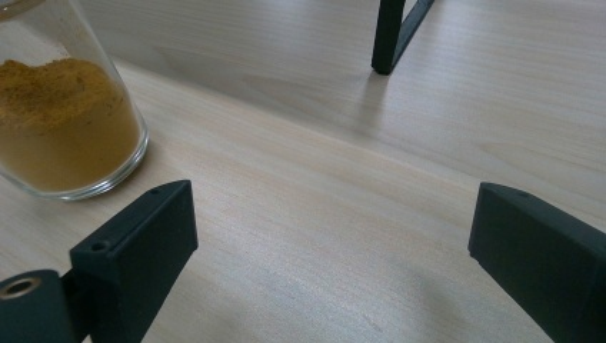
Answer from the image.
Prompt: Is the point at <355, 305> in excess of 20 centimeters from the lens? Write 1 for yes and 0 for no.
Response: 0

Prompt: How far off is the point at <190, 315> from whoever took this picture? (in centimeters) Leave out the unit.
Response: 11.5

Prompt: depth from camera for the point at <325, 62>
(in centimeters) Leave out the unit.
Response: 22.2

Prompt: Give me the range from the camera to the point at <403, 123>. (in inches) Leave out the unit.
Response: 6.9

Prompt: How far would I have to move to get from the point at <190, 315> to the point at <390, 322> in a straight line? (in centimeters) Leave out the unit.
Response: 7.3

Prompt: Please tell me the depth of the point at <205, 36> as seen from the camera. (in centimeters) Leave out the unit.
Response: 25.6

